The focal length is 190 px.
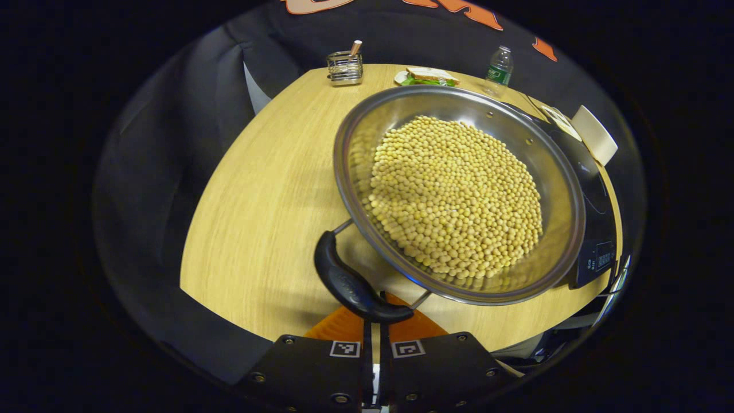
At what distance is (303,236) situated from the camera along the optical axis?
0.557 feet

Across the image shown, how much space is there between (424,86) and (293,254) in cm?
27.2

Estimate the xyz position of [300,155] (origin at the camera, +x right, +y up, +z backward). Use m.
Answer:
(-0.085, 0.079, -0.219)

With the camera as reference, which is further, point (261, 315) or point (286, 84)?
point (286, 84)

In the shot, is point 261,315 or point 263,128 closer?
point 261,315

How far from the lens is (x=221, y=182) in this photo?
21.6 cm

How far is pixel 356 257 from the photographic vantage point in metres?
0.155

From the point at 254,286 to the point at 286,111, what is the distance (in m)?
0.338

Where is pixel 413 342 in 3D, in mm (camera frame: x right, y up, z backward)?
(22, -70, -62)

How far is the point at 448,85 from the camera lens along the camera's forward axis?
227mm

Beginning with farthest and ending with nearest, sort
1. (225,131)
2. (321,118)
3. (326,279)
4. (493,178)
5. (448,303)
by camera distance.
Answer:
(225,131), (321,118), (493,178), (448,303), (326,279)

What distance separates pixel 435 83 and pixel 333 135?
212 millimetres

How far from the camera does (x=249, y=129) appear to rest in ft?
0.908

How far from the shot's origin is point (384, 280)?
0.476ft

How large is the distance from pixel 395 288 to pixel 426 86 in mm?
266

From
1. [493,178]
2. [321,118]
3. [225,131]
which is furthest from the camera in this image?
[225,131]

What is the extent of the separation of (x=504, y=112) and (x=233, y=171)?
405mm

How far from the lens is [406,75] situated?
29.7 centimetres

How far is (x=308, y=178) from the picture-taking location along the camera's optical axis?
0.660 ft

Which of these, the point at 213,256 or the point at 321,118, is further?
the point at 321,118

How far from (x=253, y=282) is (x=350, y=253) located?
0.360 feet

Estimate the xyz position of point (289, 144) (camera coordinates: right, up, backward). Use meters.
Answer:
(-0.110, 0.105, -0.233)

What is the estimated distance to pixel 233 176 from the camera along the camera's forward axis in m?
0.219
